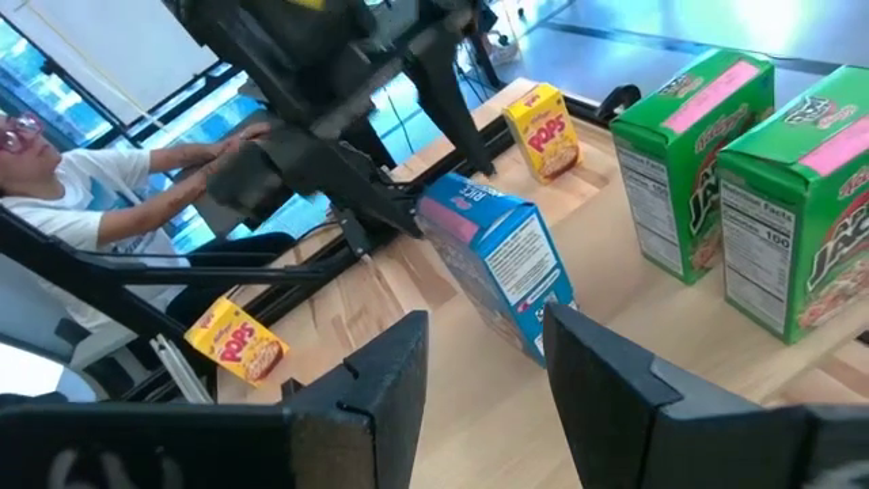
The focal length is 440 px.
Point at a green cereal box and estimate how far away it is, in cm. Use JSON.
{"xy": [680, 124], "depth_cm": 21.9}
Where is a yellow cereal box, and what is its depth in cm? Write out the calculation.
Position in the image: (227, 334)
Opposite edges: (202, 316), (270, 369)
Size in the image = √((270 − 202)² + (369 − 316)²) = 86 px
Physical size ≈ 12.6 cm
Depth = focal length × physical size ÷ size in the image = 440 × 12.6 ÷ 86 = 64.5 cm
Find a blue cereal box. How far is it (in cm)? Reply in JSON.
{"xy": [484, 226], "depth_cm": 22.7}
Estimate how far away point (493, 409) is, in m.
0.30
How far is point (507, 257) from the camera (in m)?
0.23
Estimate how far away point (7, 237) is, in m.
0.51
